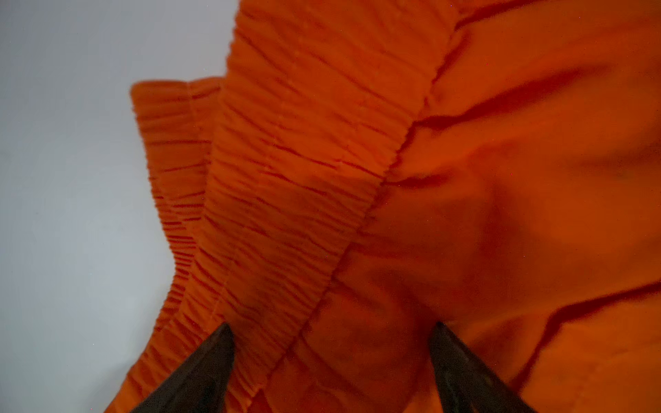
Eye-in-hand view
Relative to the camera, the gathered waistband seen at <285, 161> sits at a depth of 86 millimeters.
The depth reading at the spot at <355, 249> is 90 millimeters.
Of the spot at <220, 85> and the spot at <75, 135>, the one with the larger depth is the spot at <75, 135>.
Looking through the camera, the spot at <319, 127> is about 82 millimeters away.
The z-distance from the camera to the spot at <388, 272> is 89 millimeters.
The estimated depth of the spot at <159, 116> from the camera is 99 millimeters.
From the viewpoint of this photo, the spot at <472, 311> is 86 millimeters away.
